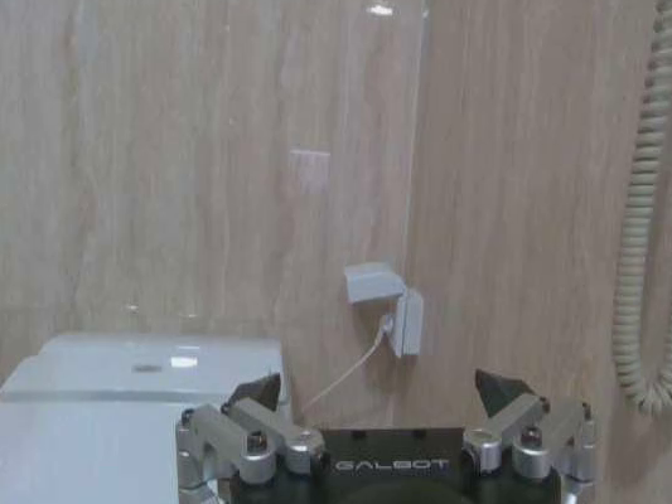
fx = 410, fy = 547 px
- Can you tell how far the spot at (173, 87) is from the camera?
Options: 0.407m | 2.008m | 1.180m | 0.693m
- 0.693m
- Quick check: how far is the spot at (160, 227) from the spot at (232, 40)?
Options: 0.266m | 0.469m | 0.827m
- 0.266m
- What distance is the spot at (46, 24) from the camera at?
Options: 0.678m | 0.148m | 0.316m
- 0.678m
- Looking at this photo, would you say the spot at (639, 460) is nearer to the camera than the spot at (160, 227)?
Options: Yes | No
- Yes
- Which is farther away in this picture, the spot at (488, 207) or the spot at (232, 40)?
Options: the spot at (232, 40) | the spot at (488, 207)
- the spot at (232, 40)
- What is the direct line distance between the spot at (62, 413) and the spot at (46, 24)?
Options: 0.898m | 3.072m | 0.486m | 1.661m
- 0.486m
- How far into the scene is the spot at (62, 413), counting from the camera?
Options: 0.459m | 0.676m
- 0.459m
